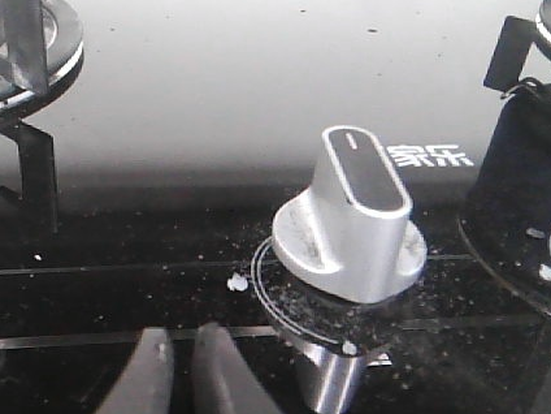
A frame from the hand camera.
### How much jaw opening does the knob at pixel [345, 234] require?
Approx. 40 mm.

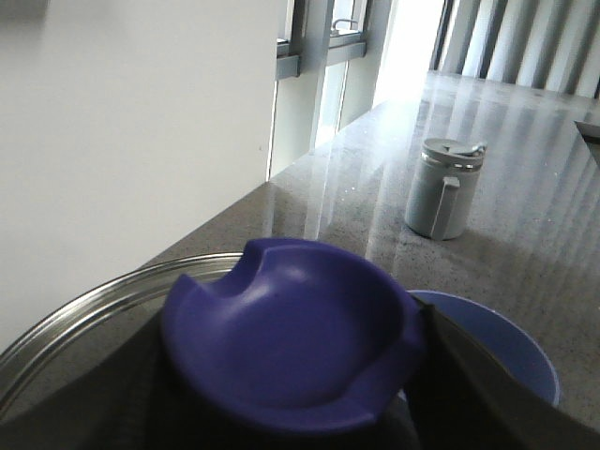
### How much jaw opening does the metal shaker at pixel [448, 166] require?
Approx. 80 mm.

